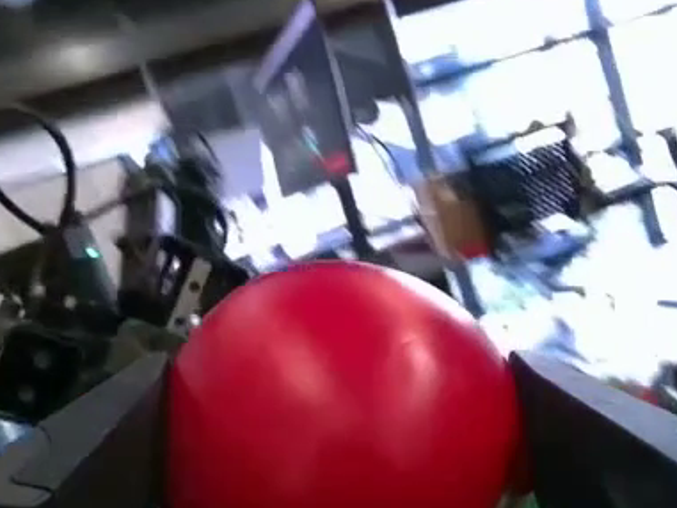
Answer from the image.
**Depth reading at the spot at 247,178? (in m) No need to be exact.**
3.3

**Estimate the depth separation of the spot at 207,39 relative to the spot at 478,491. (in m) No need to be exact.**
3.4

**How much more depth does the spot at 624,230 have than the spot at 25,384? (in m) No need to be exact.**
4.0

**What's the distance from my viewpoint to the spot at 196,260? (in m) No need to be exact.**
0.3

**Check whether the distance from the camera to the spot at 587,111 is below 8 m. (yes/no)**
yes

